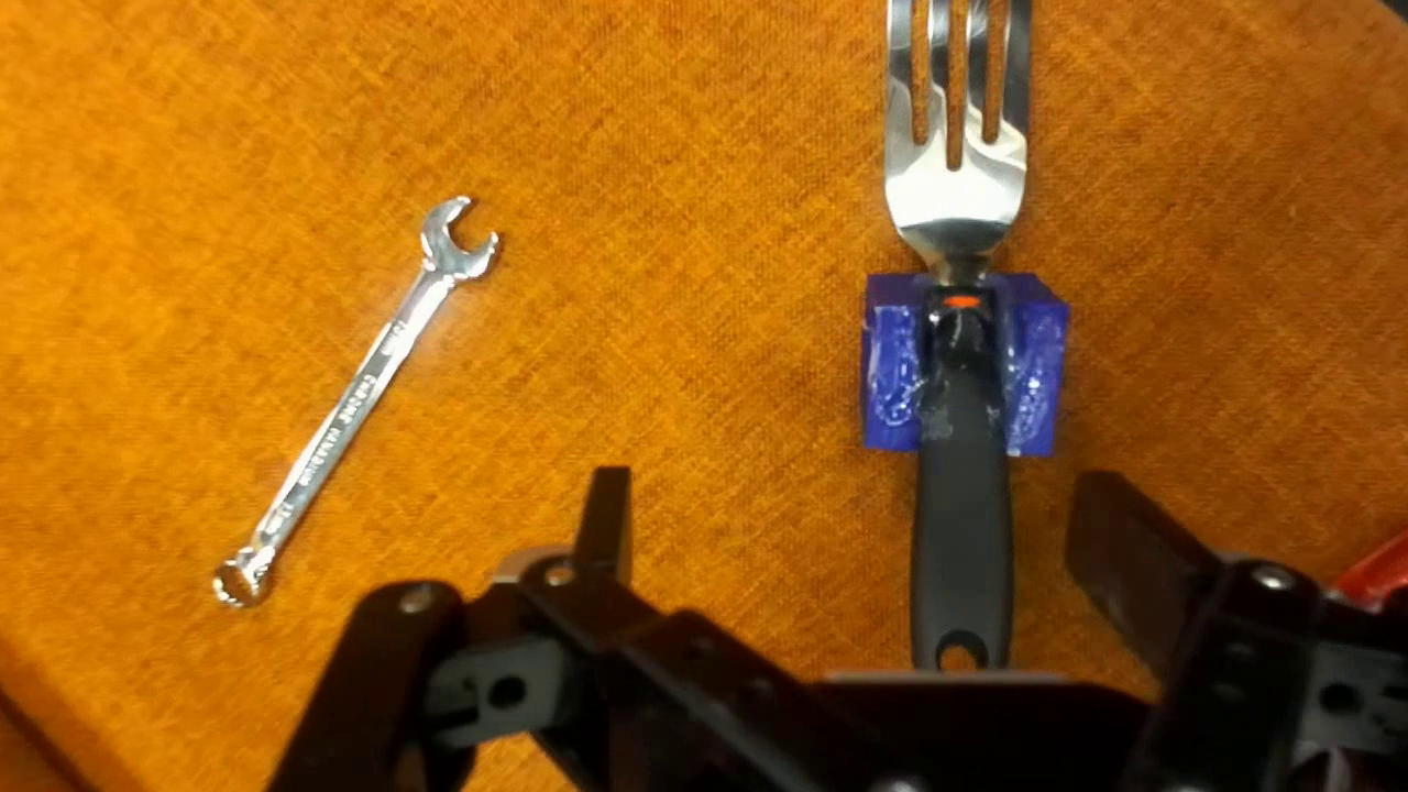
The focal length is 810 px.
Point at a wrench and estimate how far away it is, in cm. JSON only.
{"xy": [340, 406], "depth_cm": 27.9}
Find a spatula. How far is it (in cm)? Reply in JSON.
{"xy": [965, 439], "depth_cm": 20.6}
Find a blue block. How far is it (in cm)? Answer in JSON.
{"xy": [892, 373], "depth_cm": 21.4}
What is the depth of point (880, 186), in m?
0.253
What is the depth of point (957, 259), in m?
0.239
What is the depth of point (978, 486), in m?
0.203
